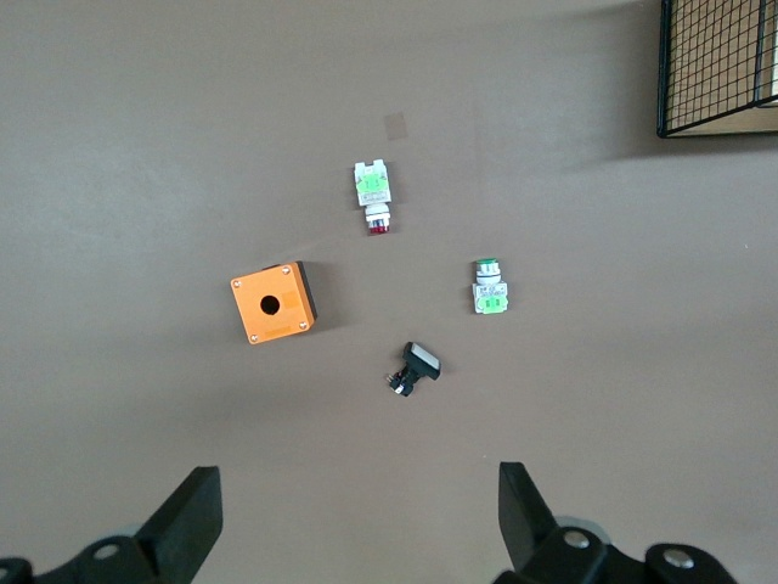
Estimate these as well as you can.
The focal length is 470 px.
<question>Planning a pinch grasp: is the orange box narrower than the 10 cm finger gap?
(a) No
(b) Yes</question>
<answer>(b) Yes</answer>
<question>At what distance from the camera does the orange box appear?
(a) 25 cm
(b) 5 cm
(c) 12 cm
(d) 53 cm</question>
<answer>(d) 53 cm</answer>
